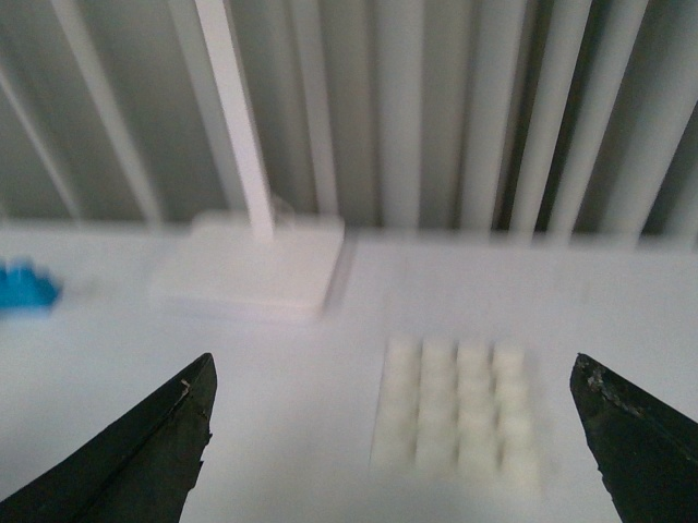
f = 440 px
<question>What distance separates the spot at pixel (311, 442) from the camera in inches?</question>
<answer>12.3 in</answer>
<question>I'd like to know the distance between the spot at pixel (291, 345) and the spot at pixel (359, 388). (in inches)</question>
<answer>2.9 in</answer>
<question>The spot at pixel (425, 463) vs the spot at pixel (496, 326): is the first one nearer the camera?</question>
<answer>Yes</answer>
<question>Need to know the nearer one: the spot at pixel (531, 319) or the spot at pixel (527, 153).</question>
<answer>The spot at pixel (531, 319)</answer>
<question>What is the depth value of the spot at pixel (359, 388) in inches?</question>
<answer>13.2 in</answer>
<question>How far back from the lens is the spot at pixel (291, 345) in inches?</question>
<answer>14.6 in</answer>
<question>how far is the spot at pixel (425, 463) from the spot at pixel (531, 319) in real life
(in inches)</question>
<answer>6.0 in</answer>
